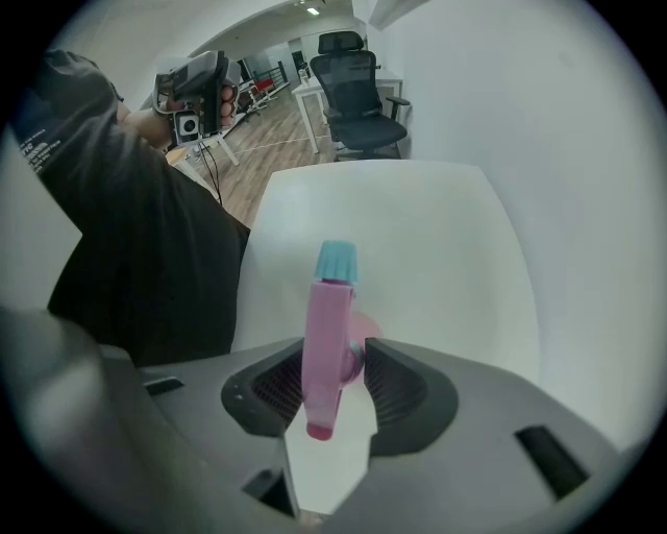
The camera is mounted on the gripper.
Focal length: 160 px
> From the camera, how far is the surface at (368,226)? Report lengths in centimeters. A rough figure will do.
Around 29 cm.
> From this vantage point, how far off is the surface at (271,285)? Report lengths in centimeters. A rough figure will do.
28 cm, roughly.
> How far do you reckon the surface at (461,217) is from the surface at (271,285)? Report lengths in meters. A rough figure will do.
It's about 0.40 m.
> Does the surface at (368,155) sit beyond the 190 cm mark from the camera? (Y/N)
N
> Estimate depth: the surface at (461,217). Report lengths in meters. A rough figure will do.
That's 0.26 m.
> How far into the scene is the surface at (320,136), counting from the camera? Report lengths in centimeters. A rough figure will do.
Roughly 182 cm from the viewpoint.
